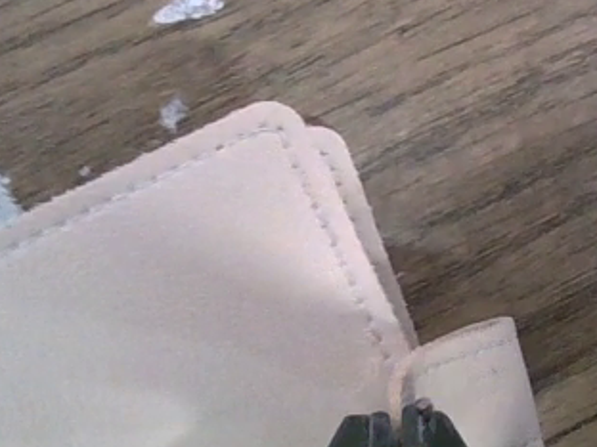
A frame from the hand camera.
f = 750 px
What's the depth of the spot at (180, 128) in this frame? Answer: 114 millimeters
What is the distance between the camera and the spot at (330, 321)? Answer: 105 millimeters
Can you tell how far the spot at (73, 291) is from the camera? Answer: 99 millimeters
Estimate the true distance between the spot at (73, 291) and the spot at (180, 128). Answer: 29 millimeters
Distance from the spot at (330, 321) to the spot at (508, 102)? Answer: 48 millimeters
Where along the depth axis is the spot at (58, 268), counting from the camera? Answer: 99 millimeters
